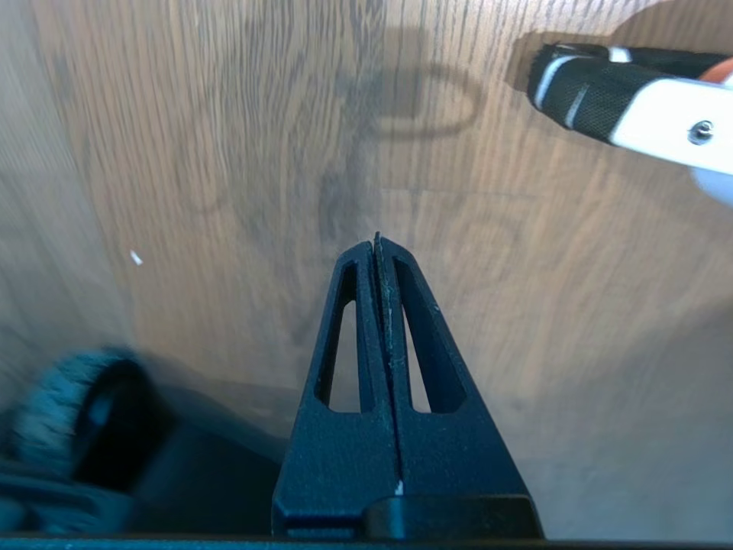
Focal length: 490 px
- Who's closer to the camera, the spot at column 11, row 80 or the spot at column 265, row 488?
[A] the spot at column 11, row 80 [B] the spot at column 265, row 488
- [A]
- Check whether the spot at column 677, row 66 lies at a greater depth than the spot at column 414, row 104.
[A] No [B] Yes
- [A]
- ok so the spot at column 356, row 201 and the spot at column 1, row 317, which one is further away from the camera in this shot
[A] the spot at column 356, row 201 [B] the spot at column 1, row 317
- [B]
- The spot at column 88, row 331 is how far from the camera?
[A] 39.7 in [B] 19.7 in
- [B]
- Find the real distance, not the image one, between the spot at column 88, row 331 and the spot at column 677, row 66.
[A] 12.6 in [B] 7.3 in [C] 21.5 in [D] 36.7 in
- [C]
